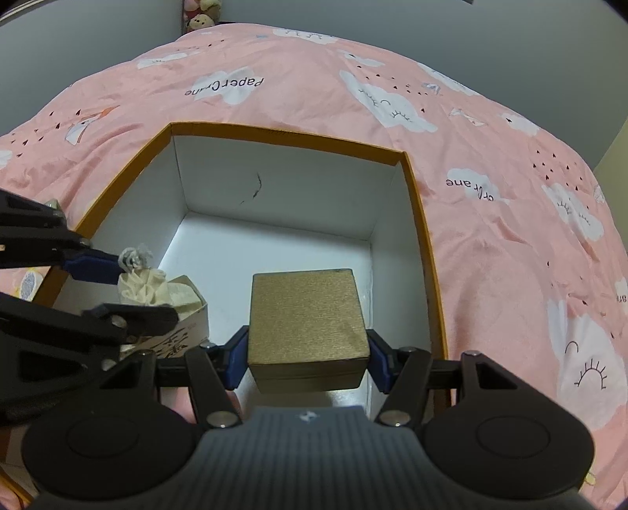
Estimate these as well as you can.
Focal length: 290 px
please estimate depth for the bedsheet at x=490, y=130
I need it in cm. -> 67.7
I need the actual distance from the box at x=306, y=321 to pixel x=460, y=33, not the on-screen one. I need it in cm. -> 212.5
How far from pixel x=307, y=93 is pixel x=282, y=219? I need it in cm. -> 30.2
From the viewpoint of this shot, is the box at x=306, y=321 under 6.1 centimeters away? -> Nope.
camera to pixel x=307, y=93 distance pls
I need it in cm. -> 46.6
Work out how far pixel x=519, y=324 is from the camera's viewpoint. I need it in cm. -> 20.7
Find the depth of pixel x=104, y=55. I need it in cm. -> 104.4
